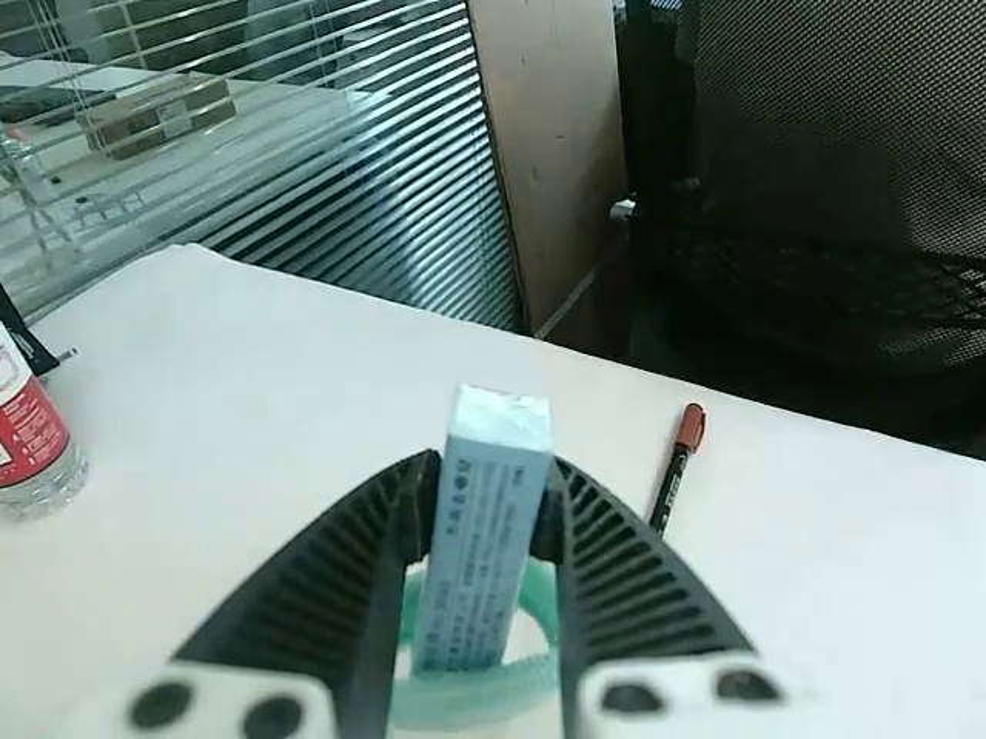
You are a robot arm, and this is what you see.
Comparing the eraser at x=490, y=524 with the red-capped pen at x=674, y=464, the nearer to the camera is the eraser.
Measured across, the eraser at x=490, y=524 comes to 1.7 cm.
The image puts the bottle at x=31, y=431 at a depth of 41.4 cm.
